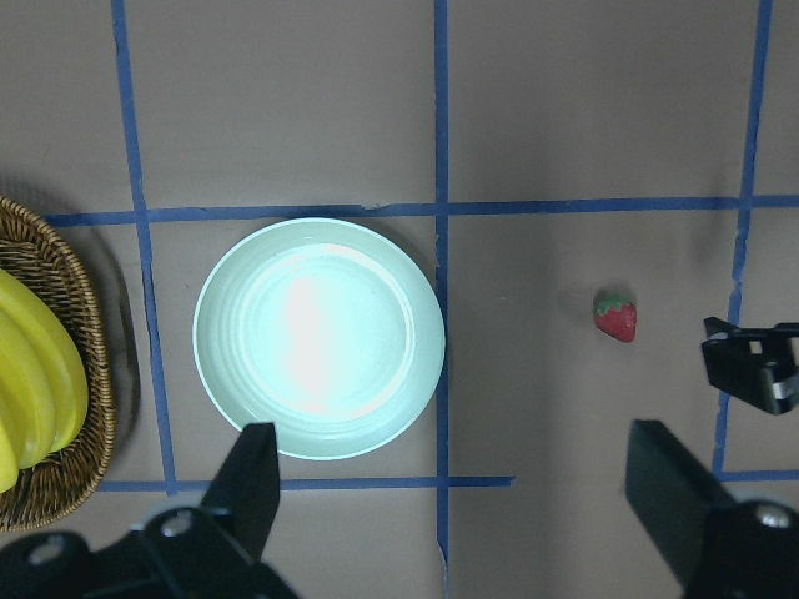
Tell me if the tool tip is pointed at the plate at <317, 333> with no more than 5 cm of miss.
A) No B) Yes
A
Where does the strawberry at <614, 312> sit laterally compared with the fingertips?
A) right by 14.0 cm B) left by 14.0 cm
A
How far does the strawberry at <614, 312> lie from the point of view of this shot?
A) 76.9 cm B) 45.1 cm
B
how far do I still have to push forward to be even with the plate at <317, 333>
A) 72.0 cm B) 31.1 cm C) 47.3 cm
B
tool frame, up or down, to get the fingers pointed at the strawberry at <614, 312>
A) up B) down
B
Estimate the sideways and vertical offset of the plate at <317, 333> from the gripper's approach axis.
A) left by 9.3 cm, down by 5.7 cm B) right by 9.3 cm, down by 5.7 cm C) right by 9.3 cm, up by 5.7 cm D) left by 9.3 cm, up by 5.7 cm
A
